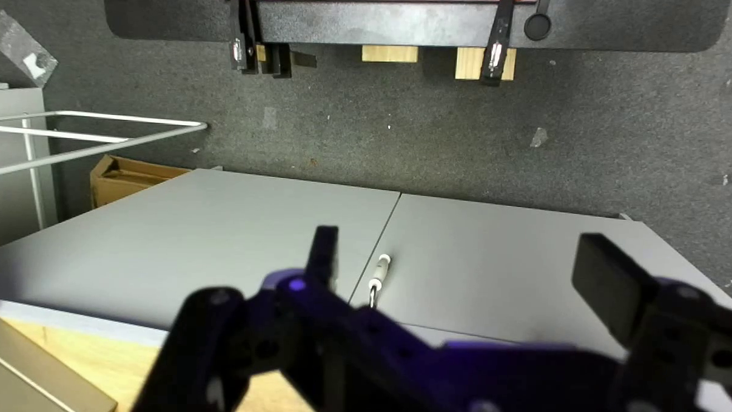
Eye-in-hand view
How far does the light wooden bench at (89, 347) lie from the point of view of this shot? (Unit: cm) 44.6
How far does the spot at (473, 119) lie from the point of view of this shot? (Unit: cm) 101.2
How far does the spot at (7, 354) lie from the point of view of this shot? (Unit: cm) 43.7
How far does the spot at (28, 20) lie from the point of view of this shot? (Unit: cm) 116.2
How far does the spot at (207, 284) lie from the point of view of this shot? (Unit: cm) 56.5
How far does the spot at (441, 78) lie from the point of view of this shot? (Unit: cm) 100.2
